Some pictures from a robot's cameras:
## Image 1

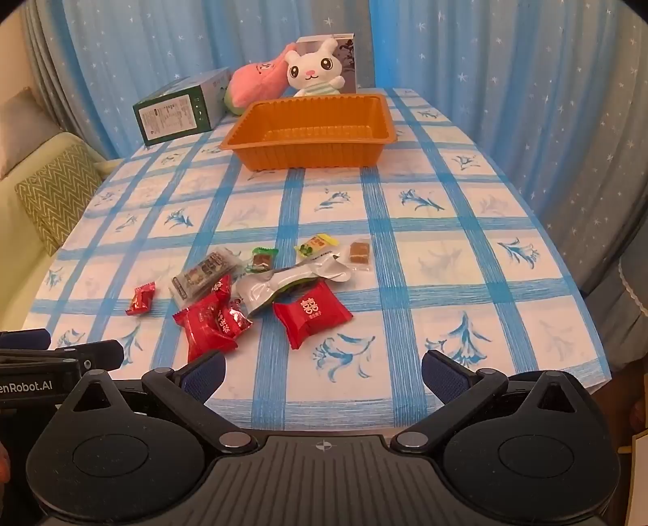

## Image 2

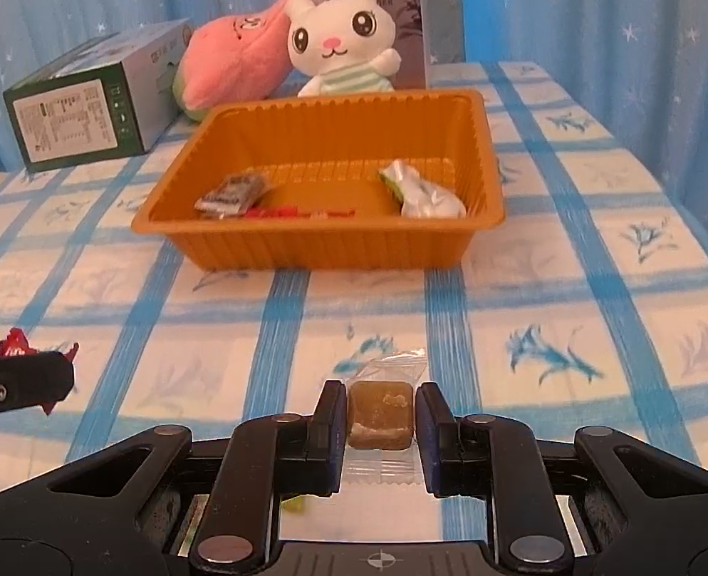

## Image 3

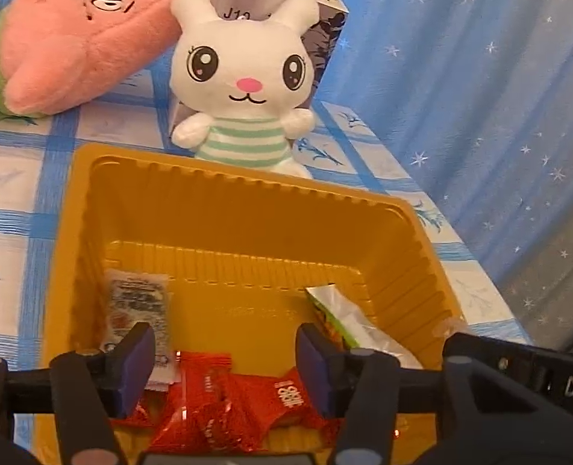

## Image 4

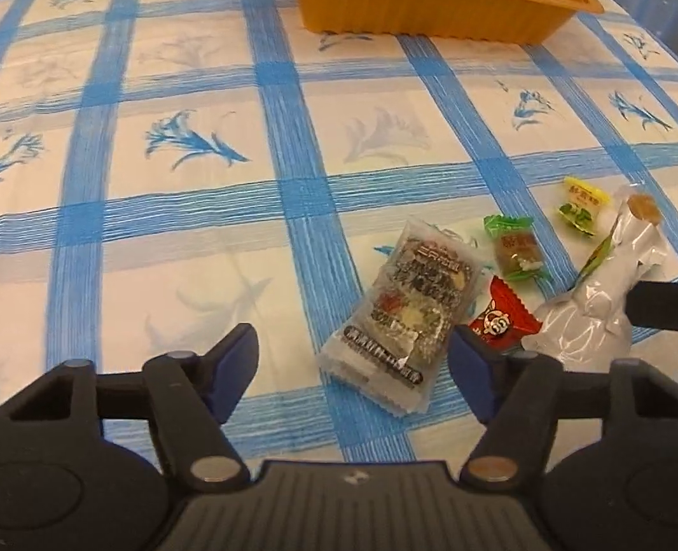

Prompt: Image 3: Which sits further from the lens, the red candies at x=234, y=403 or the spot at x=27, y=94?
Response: The spot at x=27, y=94

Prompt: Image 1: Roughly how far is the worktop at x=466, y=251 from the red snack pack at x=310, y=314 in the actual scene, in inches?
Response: 7.9 inches

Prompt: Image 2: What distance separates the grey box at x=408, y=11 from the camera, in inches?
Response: 21.9 inches

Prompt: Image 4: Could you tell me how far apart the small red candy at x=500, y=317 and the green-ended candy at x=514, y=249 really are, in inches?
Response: 1.9 inches

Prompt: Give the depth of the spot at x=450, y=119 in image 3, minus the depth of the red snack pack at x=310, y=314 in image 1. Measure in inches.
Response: 18.1 inches

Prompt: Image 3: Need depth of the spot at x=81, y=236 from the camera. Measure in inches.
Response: 8.9 inches

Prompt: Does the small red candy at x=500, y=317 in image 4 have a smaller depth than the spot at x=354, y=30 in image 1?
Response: Yes

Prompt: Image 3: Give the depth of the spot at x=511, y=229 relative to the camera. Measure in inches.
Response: 37.2 inches

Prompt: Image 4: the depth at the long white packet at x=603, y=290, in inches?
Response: 7.9 inches

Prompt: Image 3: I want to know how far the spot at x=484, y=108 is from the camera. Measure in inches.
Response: 27.5 inches

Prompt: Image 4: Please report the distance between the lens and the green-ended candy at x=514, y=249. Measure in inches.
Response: 8.7 inches

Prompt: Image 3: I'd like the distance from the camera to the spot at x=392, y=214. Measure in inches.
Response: 14.5 inches

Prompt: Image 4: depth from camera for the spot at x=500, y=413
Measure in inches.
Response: 3.0 inches

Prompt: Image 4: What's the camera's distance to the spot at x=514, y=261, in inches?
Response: 8.6 inches

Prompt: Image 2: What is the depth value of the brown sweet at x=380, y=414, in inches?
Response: 5.0 inches

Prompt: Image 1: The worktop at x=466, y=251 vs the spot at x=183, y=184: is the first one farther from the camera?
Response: No

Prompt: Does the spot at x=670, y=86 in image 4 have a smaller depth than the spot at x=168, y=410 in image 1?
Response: No

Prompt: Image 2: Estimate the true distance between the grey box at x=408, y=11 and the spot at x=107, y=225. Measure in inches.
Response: 16.1 inches

